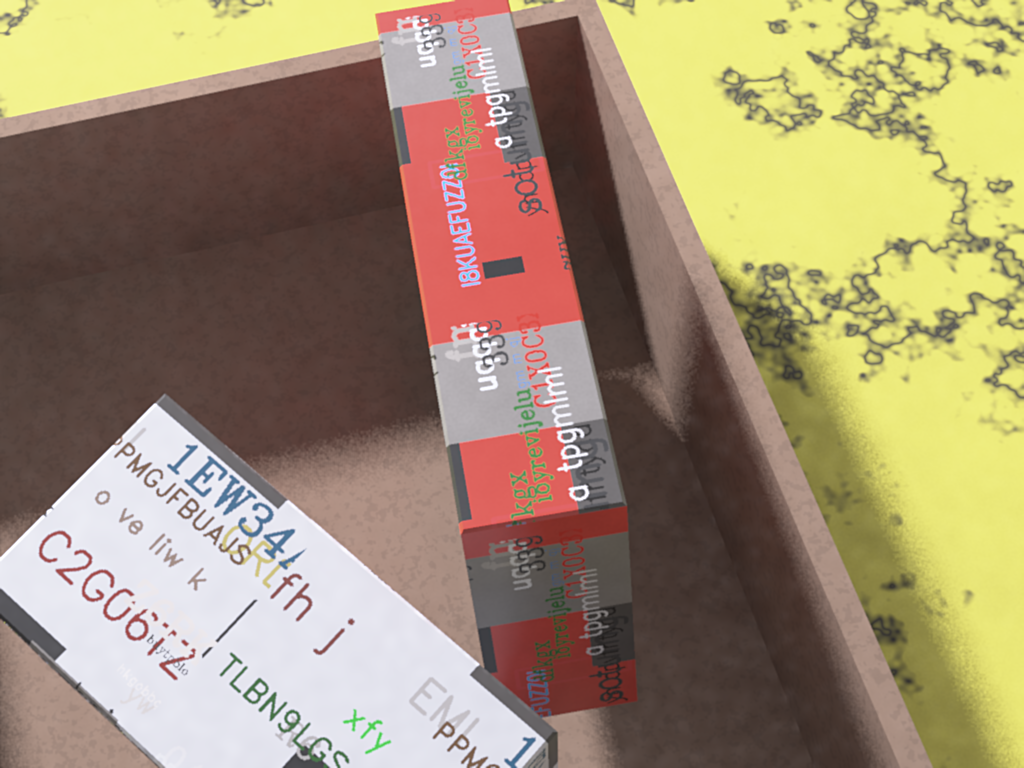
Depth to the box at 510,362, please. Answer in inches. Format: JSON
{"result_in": 18.0}
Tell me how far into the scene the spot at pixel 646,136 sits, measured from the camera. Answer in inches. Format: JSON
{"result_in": 22.8}
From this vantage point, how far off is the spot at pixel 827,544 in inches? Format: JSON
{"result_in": 19.7}
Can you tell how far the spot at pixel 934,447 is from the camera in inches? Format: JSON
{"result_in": 23.9}
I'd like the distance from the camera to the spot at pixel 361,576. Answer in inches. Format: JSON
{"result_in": 17.6}
